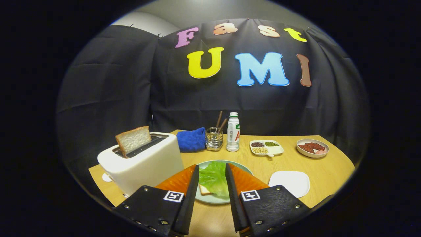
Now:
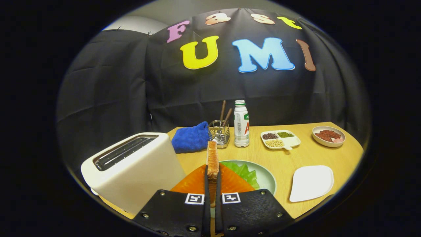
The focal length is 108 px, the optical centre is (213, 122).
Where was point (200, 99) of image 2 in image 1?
[200, 107]
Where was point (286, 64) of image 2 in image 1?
[282, 79]
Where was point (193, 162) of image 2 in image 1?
[190, 161]
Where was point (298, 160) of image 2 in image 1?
[278, 165]
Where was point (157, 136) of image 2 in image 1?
[167, 136]
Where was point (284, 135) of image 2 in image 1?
[270, 144]
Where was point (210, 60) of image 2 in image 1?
[212, 71]
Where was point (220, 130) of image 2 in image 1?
[215, 135]
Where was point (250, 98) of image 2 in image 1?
[245, 110]
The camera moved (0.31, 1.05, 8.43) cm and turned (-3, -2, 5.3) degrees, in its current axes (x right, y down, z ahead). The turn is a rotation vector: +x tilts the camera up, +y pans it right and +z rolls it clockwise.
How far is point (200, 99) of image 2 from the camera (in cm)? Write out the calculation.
Match in image 1: (200, 107)
Lens distortion: small
Corrected for the turn = (200, 107) rotated by (3, 2, -5.3) degrees = (202, 102)
Shift in y = 102 − 99 = 3 px, too small to triangulate
Depth ≈ 71.6 cm
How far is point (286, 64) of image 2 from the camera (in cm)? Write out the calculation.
Match in image 1: (282, 79)
Lens distortion: too large to triangulate
Depth ≈ 44.5 cm
